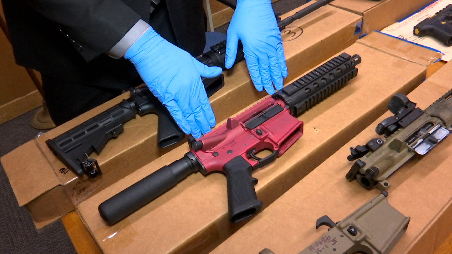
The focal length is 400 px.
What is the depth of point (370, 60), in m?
0.867
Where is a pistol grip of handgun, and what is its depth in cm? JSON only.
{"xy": [241, 190], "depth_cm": 62.9}
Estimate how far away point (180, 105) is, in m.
0.761
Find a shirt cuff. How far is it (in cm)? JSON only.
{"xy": [128, 39], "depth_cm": 71.9}
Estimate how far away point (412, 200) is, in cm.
60.7
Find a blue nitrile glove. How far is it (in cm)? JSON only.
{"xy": [175, 81], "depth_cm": 74.6}
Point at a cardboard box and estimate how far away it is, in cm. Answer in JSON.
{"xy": [400, 48], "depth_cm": 90.2}
